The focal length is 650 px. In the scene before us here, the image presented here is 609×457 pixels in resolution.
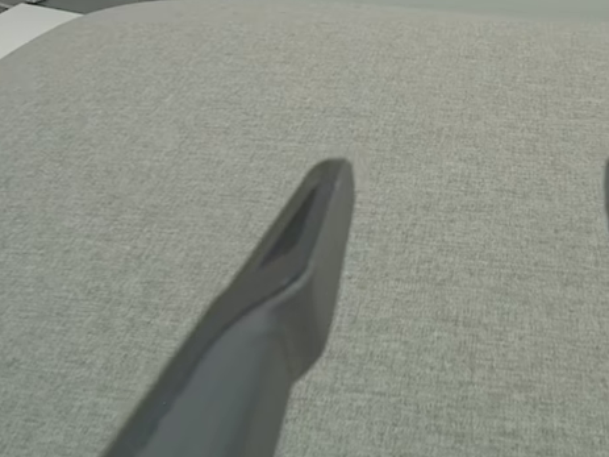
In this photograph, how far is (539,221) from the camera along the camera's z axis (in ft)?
0.818

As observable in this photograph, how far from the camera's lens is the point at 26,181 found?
0.324 m

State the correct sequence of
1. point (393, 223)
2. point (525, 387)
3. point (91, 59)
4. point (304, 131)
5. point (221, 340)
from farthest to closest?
point (91, 59) → point (304, 131) → point (393, 223) → point (525, 387) → point (221, 340)

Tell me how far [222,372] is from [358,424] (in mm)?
144

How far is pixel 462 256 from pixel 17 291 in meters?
0.168

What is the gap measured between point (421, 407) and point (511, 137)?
14.1 cm

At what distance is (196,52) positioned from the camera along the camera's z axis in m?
0.400

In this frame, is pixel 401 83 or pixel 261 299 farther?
pixel 401 83

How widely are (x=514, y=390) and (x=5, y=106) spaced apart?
1.037 ft

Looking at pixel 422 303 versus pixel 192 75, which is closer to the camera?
pixel 422 303

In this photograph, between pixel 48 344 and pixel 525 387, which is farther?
pixel 48 344

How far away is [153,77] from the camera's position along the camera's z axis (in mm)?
382

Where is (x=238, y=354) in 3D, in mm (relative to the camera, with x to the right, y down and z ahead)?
(-7, 13, 75)

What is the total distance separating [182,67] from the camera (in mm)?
385

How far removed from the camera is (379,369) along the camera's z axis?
219mm

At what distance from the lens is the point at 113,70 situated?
395 millimetres

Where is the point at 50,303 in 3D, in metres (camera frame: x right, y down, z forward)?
(-0.090, 0.026, 0.264)

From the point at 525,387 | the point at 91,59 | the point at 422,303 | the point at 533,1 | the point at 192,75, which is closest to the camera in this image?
the point at 525,387

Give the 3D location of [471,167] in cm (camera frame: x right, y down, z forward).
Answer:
(7.4, -2.7, 27.8)

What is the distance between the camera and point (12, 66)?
435mm

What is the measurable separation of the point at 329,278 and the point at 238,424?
0.080 ft

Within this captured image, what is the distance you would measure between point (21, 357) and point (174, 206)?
0.078 metres

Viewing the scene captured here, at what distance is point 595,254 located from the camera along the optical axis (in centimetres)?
23.3
